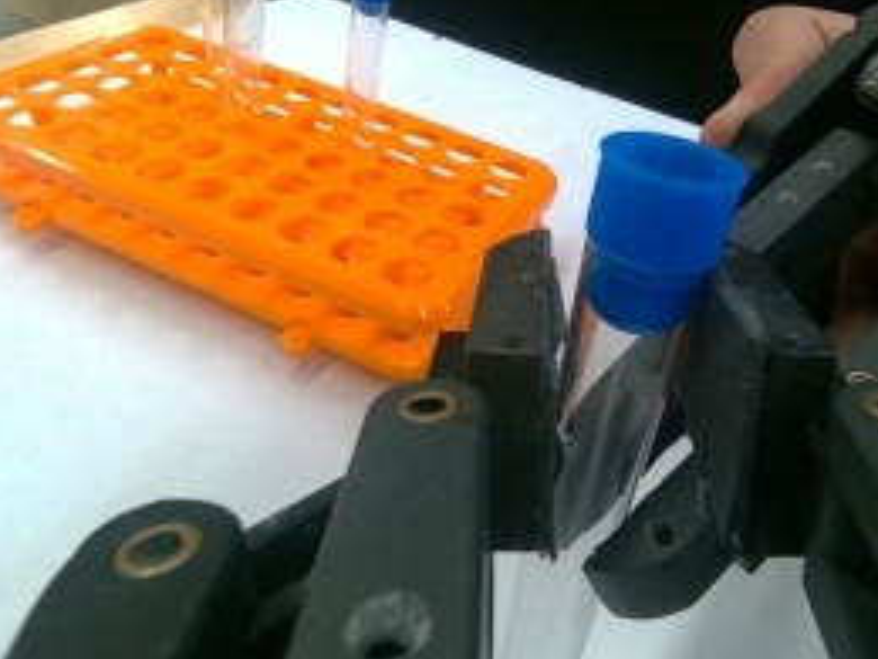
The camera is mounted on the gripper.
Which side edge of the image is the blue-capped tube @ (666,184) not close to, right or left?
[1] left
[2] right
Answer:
[1] left
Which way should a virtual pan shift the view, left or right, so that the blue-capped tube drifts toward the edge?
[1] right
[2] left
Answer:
[2] left
